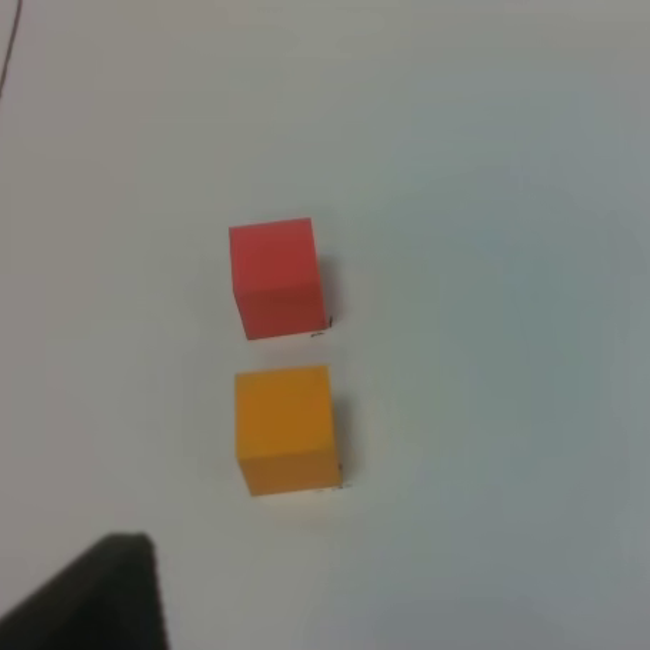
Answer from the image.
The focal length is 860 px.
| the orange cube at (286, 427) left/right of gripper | Left |
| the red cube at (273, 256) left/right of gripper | Left |
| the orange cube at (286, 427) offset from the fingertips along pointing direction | 21.6cm |
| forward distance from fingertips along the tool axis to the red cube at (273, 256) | 29.0cm |
